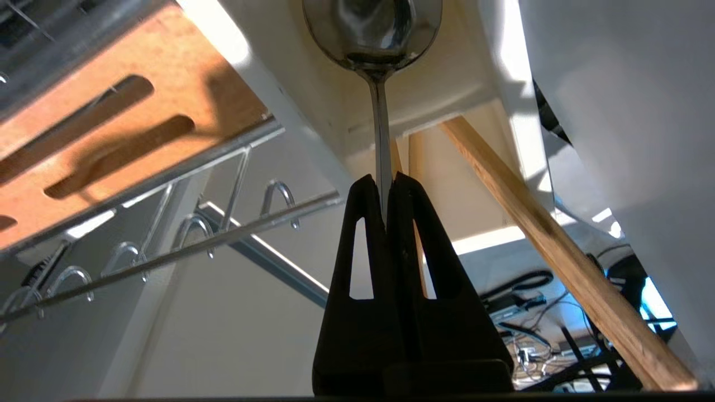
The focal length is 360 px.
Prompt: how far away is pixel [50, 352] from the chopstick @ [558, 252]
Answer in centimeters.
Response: 40.7 cm

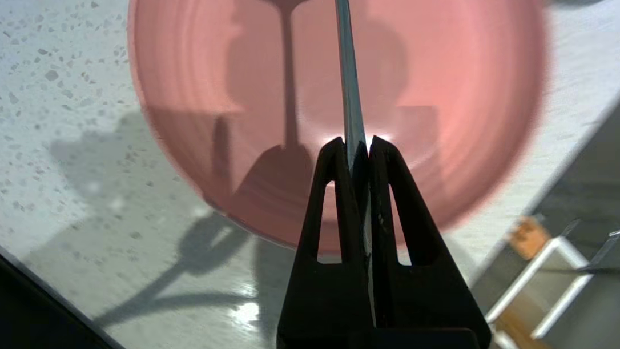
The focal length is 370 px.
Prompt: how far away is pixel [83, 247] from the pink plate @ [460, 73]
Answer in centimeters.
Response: 20.8 cm

